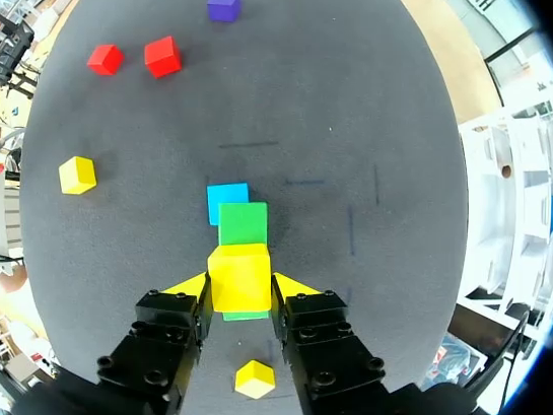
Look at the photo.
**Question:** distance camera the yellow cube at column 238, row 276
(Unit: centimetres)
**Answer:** 9.6 centimetres.

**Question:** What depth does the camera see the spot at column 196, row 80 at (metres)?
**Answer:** 0.175 metres.

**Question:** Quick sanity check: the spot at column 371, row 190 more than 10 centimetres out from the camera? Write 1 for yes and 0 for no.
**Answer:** 1

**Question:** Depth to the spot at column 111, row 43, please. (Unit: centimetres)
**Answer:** 15.7 centimetres.

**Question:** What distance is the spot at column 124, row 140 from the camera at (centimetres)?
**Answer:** 16.9 centimetres.

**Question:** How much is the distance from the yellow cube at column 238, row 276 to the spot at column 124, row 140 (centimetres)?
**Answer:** 18.3 centimetres.

